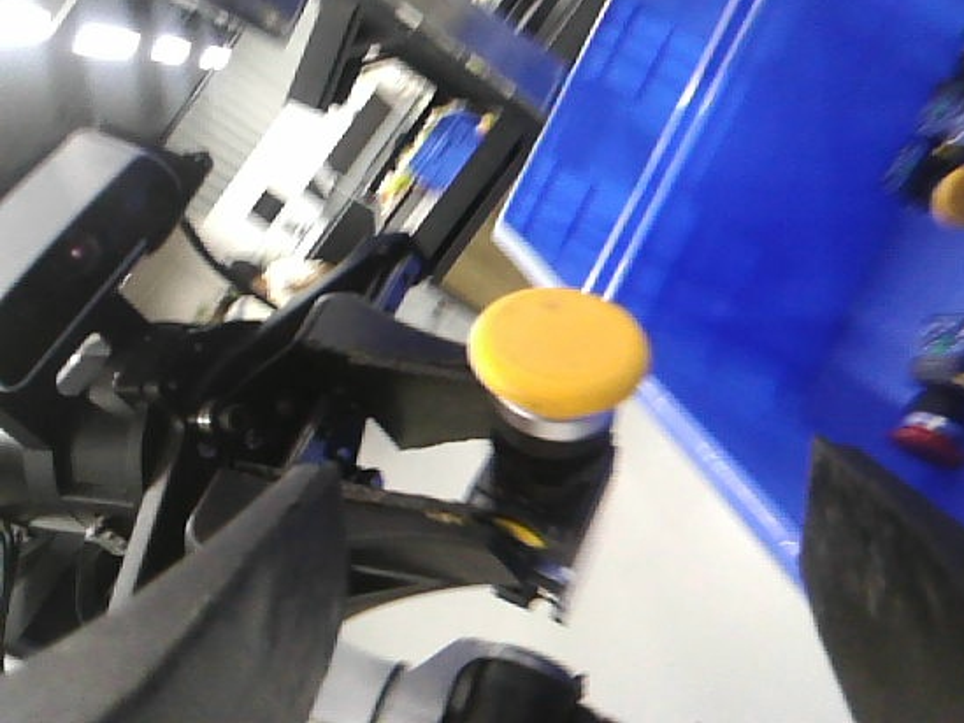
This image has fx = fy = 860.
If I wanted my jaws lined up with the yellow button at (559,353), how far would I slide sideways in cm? 0.3cm to the left
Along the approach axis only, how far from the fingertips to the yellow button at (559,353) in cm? approx. 6.5cm
